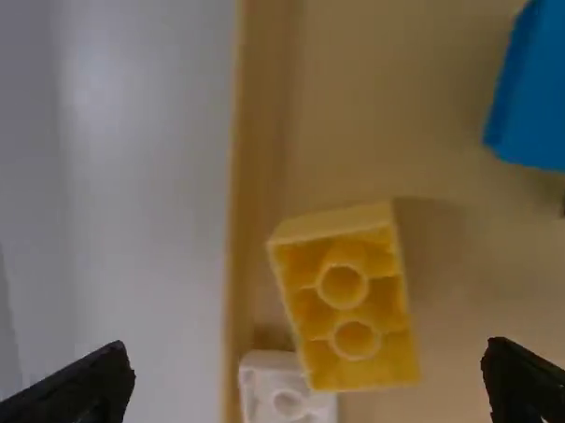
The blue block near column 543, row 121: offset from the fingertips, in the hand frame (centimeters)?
4.5 centimetres to the right, 6.0 centimetres up, 0.1 centimetres forward.

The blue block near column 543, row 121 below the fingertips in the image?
No.

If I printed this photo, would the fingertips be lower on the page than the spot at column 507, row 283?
Yes.

